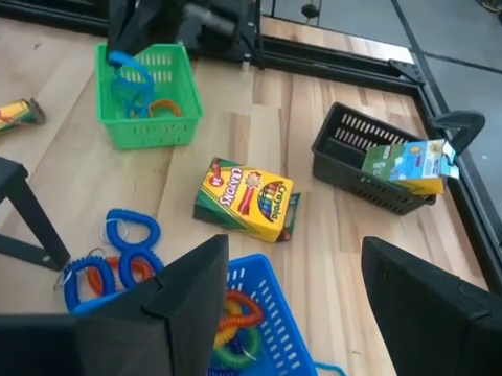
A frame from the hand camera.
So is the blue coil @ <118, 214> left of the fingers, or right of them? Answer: left
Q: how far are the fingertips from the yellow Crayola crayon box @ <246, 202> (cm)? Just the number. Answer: 25.9
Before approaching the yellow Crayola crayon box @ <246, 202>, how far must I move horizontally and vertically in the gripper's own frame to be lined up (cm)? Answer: left: 3.7, down: 8.5
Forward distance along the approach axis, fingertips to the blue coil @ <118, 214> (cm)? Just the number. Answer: 21.7
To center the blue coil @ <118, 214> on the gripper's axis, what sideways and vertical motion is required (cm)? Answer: left: 16.5, down: 8.8
